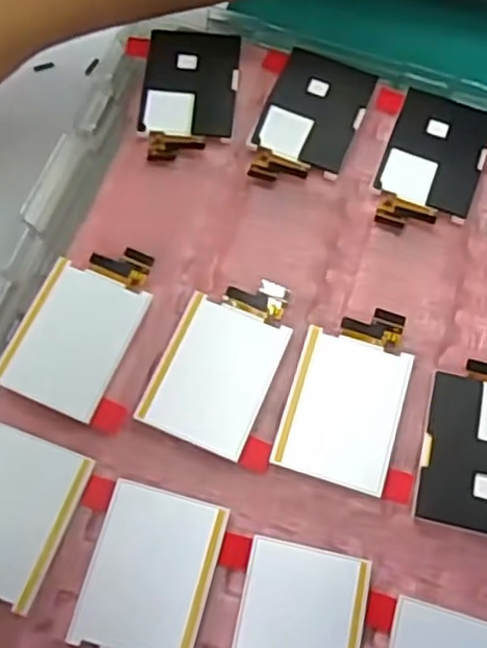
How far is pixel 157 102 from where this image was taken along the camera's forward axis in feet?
0.862

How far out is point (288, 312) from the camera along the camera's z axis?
0.780 ft

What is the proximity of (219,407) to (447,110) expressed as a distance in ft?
0.456

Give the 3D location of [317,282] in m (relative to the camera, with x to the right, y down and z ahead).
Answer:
(0.025, -0.014, 0.243)

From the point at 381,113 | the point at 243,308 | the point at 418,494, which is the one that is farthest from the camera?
the point at 381,113

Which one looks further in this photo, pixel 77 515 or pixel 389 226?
pixel 389 226

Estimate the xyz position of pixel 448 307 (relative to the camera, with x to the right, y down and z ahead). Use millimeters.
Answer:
(69, -6, 241)

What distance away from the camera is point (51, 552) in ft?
0.691

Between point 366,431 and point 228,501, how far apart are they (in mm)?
48

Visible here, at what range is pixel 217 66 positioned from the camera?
0.268 meters

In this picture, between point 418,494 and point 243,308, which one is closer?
point 418,494

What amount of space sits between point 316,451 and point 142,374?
60 mm

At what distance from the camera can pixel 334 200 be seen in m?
0.256

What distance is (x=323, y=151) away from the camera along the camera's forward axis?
0.842 ft

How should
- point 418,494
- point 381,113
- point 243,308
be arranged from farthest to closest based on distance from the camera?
point 381,113, point 243,308, point 418,494

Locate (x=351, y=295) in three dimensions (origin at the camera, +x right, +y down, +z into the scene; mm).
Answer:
(37, -10, 242)

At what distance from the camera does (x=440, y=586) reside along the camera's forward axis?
0.698 feet

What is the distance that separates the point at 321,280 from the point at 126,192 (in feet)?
0.246

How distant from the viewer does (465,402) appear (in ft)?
0.737

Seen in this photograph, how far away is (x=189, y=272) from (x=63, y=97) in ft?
0.446

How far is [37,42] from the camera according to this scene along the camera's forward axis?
26.6cm

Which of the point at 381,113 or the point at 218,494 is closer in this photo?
the point at 218,494

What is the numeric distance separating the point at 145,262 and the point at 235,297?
0.033 m
